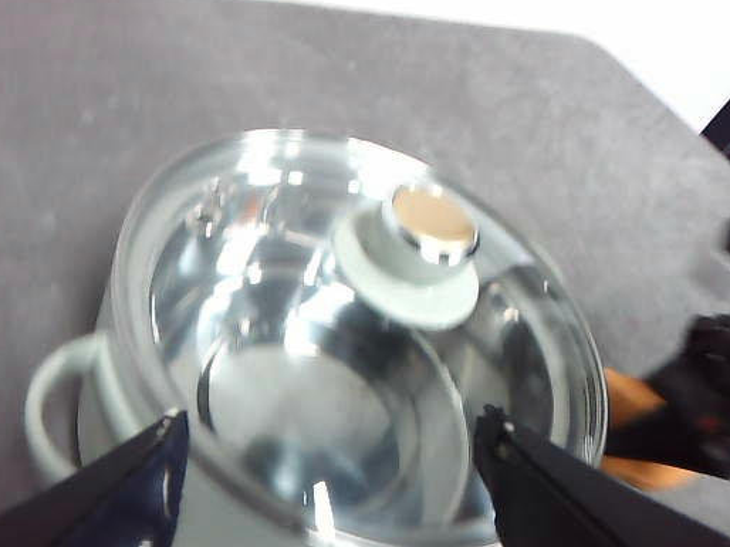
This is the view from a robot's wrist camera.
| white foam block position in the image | can't see any white foam block |
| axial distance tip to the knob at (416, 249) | 13.5 centimetres |
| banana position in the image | can't see any banana |
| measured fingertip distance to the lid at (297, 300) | 27.8 centimetres |
